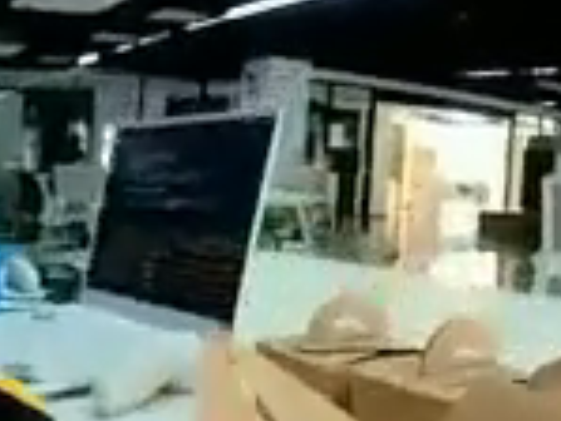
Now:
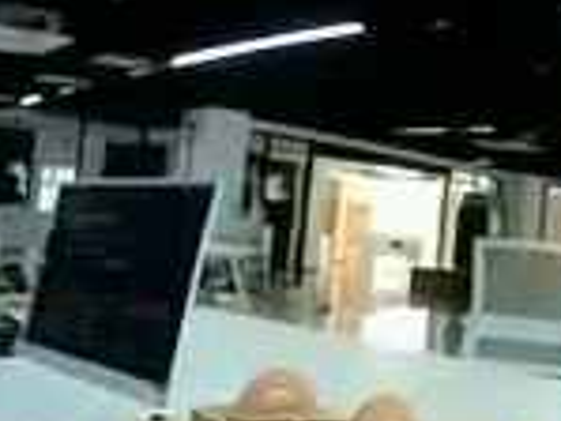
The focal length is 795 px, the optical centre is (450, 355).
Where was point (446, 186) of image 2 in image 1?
[511, 129]
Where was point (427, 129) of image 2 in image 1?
[490, 72]
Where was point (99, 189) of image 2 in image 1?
[159, 130]
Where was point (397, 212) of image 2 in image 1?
[462, 156]
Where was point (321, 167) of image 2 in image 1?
[384, 113]
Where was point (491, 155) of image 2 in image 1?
[555, 98]
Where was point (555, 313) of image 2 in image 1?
out of view
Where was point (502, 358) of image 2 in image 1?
out of view
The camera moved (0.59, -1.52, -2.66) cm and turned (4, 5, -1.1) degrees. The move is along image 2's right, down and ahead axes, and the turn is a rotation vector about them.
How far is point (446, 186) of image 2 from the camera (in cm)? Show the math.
Same point in image 1: (511, 129)
Lens distortion: too large to triangulate
Estimated depth ~ 530.3 cm
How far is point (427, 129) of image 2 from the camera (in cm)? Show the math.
Same point in image 1: (490, 72)
Lens distortion: too large to triangulate
Estimated depth ~ 529.5 cm
